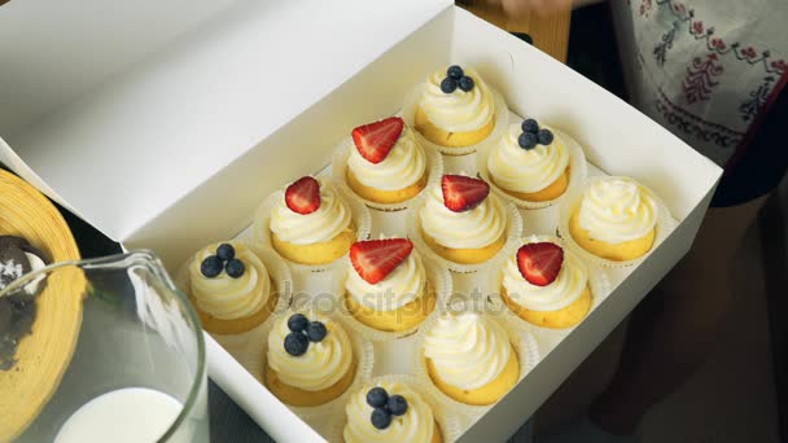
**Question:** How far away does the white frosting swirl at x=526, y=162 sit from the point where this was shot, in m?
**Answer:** Depth: 0.963 m.

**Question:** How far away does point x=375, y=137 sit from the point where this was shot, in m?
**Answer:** Depth: 0.946 m.

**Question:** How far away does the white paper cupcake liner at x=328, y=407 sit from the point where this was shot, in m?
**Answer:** Depth: 0.876 m.

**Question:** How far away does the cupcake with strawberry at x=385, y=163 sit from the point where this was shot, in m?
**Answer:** Depth: 0.956 m.

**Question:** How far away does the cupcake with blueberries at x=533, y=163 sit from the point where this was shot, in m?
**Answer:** Depth: 0.962 m.

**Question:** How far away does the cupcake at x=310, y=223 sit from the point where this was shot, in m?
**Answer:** Depth: 0.918 m.

